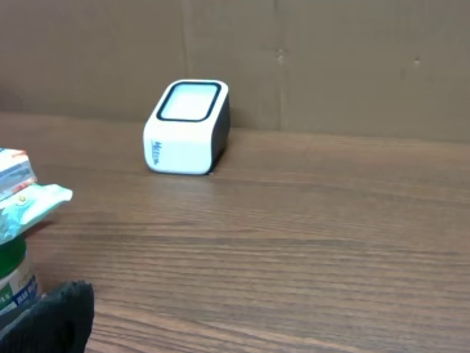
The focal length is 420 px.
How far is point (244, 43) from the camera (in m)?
0.614
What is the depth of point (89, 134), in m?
0.656
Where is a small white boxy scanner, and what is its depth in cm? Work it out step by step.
Location: (188, 121)
Edge pixels: (144, 127), (229, 127)
Apparent span = 229 - 144 = 85 px
True span ≈ 11.1 cm
Distance from the camera = focal length * true span / apparent span = 420 * 11.1 / 85 = 54.8 cm
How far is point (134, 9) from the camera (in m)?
0.632
